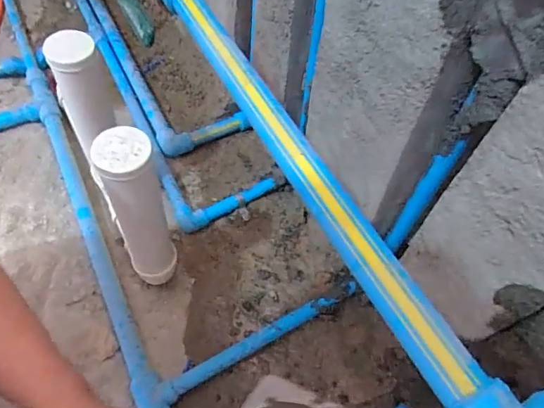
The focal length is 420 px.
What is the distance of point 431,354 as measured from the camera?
0.686 ft

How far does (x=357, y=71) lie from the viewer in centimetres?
41.5

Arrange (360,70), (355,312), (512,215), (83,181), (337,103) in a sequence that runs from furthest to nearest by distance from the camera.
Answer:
1. (83,181)
2. (355,312)
3. (337,103)
4. (360,70)
5. (512,215)

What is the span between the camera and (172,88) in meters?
0.807

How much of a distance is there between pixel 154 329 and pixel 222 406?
136mm

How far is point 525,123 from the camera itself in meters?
0.277

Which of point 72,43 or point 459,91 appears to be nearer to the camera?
point 459,91

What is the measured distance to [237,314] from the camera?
0.606 m

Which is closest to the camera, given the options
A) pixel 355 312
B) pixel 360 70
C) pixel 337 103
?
pixel 360 70

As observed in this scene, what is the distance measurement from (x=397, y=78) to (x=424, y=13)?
64 millimetres

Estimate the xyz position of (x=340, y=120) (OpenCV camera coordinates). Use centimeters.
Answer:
(7.8, -9.6, 47.8)

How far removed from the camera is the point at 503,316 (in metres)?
0.376

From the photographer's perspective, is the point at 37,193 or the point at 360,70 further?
the point at 37,193

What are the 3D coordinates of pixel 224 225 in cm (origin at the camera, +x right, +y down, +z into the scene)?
(-7.6, 3.4, 67.5)

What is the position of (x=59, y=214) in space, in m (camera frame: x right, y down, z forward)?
(-0.332, 0.015, 0.662)

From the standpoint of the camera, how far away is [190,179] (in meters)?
0.722

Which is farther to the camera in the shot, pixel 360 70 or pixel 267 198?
pixel 267 198

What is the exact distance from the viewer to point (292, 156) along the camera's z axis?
0.267 metres

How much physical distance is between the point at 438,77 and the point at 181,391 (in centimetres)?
45.5

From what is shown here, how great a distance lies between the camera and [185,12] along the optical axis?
347 mm

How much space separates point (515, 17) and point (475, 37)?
0.034 meters

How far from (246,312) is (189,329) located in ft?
0.268

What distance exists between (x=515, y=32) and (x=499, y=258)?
0.182m
